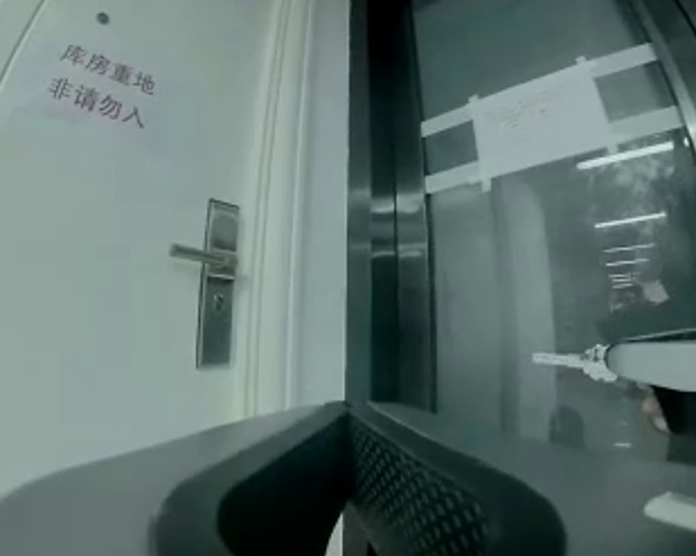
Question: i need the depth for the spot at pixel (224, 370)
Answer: 649 mm from the camera.

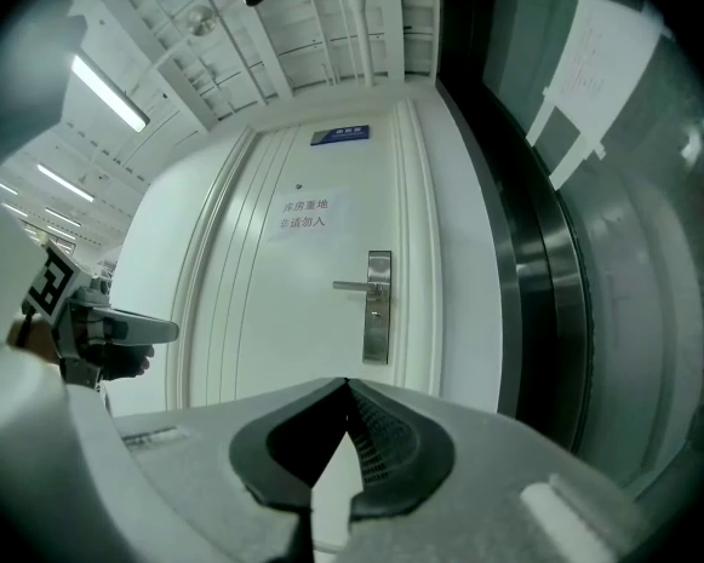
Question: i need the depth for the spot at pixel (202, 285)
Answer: 684 mm from the camera.

